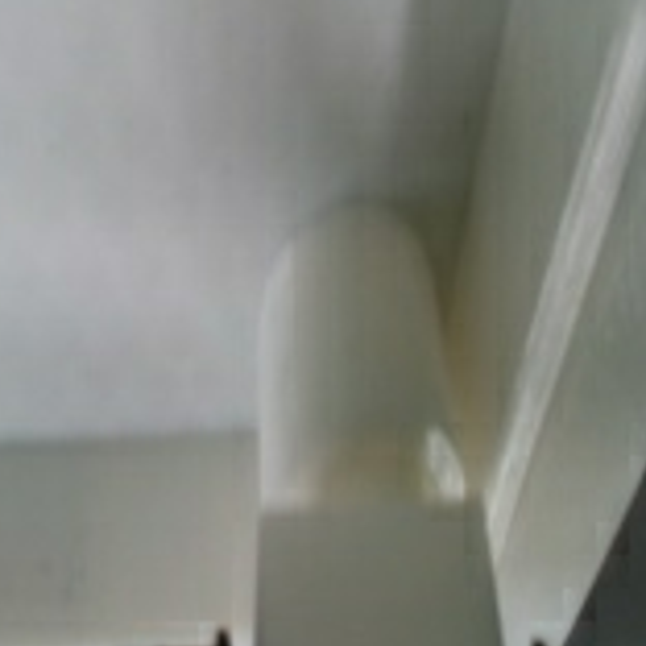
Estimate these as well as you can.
the depth at the spot at (147, 287)?
11.8cm.
Where in the image do you see a white wall, and how far from the camera (in centimetres)?
(614, 225), 8.6cm
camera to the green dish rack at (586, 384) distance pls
Green dish rack not found.
So how far away from us is the spot at (320, 300) in this picture?
11.0cm.
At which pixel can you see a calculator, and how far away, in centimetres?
No calculator in view.
